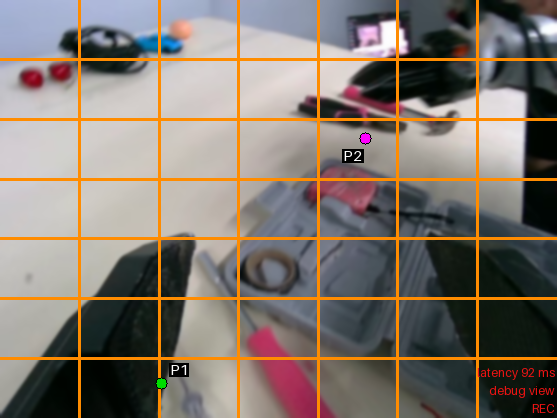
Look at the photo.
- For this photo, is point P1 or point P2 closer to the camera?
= point P1
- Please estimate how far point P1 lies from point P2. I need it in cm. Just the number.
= 41.8
